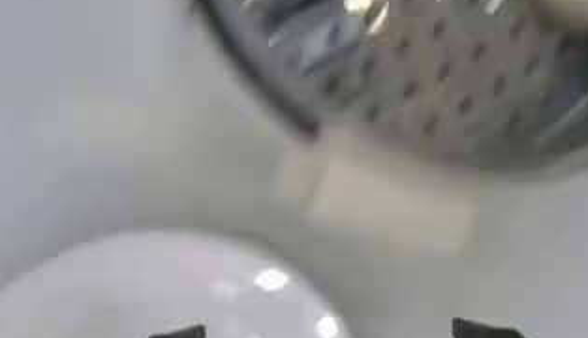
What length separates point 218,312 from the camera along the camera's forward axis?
0.450 metres

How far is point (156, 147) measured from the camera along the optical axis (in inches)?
17.88

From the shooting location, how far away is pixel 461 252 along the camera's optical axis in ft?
1.672

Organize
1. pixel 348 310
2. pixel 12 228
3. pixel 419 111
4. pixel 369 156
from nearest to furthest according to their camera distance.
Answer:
pixel 369 156 → pixel 419 111 → pixel 12 228 → pixel 348 310

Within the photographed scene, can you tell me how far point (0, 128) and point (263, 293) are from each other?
0.217 meters

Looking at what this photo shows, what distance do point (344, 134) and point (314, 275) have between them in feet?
0.729

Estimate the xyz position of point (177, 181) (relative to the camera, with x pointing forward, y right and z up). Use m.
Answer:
(0.457, -0.086, -0.009)

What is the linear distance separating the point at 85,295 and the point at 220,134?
15.0 centimetres

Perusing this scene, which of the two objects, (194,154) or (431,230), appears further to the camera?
(194,154)

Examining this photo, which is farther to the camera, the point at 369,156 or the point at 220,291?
the point at 220,291

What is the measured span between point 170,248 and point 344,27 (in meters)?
0.199

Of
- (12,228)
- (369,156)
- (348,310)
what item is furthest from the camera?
(348,310)

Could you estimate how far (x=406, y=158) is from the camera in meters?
0.282

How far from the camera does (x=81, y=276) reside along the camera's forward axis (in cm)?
42.2

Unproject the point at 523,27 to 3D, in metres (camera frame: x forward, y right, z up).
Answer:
(0.361, 0.133, 0.082)

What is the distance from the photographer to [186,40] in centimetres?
46.1

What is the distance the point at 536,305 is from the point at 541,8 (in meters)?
0.275

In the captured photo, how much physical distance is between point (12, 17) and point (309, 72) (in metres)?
0.235

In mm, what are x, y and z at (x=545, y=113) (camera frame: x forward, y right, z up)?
(357, 146, 32)

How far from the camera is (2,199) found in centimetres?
42.9

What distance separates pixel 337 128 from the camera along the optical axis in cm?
28.4

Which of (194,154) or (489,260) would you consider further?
(489,260)

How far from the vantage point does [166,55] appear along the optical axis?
457 mm
